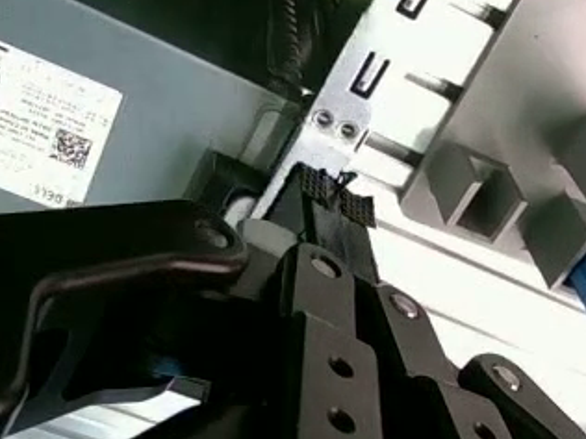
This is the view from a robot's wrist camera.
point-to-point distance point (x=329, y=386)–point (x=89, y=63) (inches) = 5.4
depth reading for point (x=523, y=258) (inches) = 16.4
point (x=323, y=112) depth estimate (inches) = 7.4
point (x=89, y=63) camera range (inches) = 7.7
